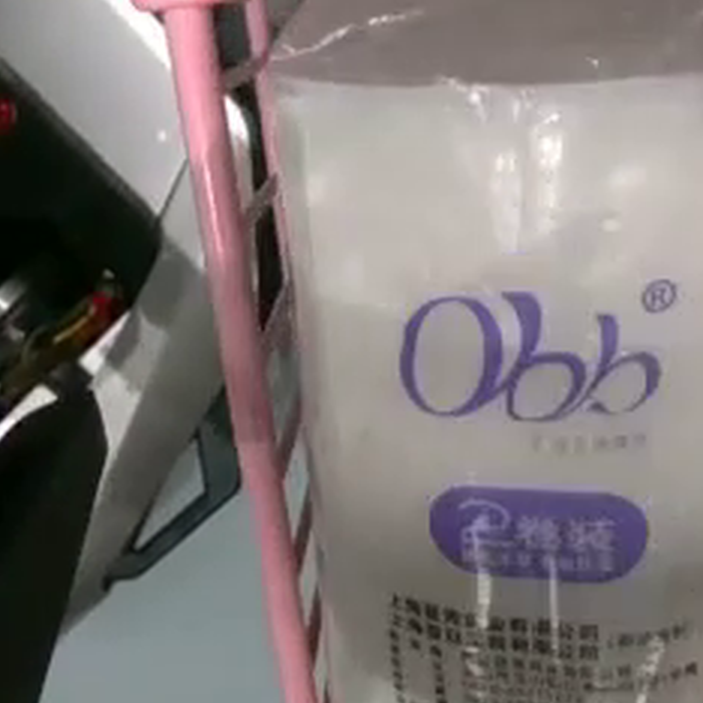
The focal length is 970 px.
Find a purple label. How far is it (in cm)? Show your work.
Pixel: (563, 536)
Edge pixels: (430, 530), (646, 539)
Size in pixels = √((646 − 430)² + (539 − 530)²) = 216 px
Physical size ≈ 2.5 cm
Depth = focal length × physical size ÷ size in pixels = 970 × 2.5 ÷ 216 = 11.2 cm
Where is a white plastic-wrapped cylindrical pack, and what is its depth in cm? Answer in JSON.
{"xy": [569, 82], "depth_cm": 9.0}
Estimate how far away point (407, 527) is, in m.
0.12
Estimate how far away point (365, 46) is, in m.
0.10
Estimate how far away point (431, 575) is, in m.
0.12
